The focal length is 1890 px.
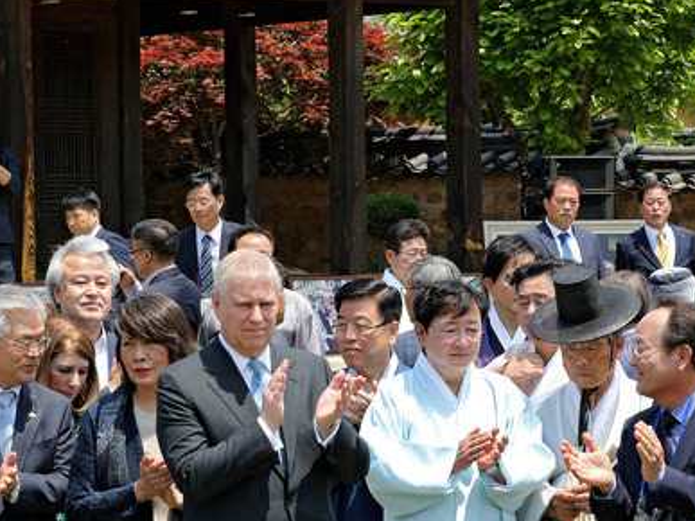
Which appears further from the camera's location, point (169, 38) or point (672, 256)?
point (169, 38)

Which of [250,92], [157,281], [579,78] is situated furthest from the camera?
[579,78]

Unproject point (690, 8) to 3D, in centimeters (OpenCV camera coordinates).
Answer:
(391, -288, 2169)

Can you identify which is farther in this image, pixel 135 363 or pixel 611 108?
pixel 611 108

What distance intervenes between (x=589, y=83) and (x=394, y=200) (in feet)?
10.4

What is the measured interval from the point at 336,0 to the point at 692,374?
666 centimetres

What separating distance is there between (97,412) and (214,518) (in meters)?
0.64

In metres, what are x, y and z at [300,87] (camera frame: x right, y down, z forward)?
(-0.56, -2.09, 22.79)

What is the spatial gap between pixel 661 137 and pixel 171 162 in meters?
6.33

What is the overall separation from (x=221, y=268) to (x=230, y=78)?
9.30m

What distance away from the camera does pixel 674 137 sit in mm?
23494

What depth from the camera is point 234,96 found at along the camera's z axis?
15452 mm

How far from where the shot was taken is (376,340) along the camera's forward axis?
703 centimetres

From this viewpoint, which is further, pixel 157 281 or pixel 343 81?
pixel 343 81

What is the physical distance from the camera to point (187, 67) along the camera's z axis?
21.7m

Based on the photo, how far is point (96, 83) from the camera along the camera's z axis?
1374cm

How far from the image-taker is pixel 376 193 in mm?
20225

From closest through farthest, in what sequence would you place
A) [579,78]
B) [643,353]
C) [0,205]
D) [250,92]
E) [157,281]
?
[643,353] → [157,281] → [0,205] → [250,92] → [579,78]

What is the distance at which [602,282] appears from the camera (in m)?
6.87

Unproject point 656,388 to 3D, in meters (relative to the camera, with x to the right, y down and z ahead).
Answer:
(1.01, 0.42, 6.27)

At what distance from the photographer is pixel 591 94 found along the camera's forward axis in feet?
70.0

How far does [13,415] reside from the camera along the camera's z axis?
6.43 metres

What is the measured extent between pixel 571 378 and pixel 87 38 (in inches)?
302
